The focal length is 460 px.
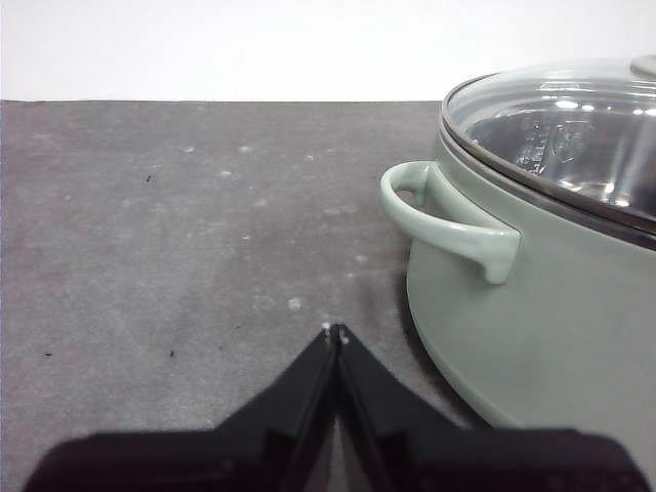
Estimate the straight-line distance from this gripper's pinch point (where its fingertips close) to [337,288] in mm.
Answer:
208

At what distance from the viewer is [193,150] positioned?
0.553 m

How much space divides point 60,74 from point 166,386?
1.996ft

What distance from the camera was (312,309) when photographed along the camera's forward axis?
1.055 feet

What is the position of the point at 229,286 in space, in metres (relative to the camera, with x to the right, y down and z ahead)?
(-0.078, 0.029, 0.340)

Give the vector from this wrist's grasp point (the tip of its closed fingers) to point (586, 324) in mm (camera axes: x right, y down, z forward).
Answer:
(92, 2, 39)

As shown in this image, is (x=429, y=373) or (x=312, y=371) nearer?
(x=312, y=371)

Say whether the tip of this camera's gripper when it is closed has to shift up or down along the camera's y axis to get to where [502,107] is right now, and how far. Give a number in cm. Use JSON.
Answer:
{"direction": "up", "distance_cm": 11.5}

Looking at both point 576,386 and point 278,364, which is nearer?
point 576,386

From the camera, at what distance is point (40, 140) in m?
0.567

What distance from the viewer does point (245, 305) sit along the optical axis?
0.323 meters

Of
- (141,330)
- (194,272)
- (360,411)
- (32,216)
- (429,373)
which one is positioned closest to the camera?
(360,411)

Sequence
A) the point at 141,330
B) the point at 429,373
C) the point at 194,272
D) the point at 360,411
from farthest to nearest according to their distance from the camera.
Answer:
the point at 194,272 → the point at 141,330 → the point at 429,373 → the point at 360,411

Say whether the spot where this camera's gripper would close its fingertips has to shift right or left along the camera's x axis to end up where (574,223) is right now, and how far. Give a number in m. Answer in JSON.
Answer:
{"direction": "right", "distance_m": 0.083}

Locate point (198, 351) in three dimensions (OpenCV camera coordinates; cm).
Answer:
(-8.4, 6.4, 28.7)

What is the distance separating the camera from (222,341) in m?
0.294

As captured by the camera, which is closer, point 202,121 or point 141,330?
point 141,330

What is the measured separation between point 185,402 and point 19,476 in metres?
0.080

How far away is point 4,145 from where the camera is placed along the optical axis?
55.5 centimetres

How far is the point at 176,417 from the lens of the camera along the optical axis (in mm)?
248

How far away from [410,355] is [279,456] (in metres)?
0.234

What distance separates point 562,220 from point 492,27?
0.645m

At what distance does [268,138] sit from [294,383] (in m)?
0.528

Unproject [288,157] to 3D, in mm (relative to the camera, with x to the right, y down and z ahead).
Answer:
(-55, -105, 544)

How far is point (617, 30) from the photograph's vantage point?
2.370 feet

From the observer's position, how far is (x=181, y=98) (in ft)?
2.339

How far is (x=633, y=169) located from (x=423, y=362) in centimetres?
20.0
